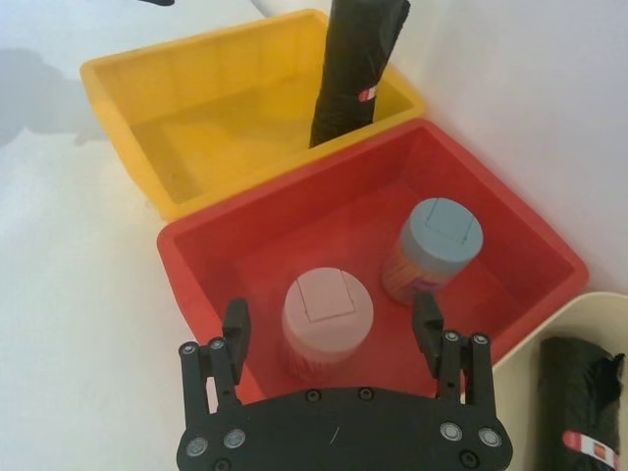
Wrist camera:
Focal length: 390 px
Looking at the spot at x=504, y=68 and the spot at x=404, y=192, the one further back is the spot at x=404, y=192.
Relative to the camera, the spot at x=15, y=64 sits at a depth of 15.4 inches.
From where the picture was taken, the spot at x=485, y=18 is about 10.9 inches away.
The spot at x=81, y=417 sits 9.6 inches from the camera.
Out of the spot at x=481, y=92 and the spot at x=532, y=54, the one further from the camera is the spot at x=481, y=92.
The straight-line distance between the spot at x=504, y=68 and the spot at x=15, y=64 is 18.3 inches.
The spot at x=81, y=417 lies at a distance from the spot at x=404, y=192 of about 12.0 inches.
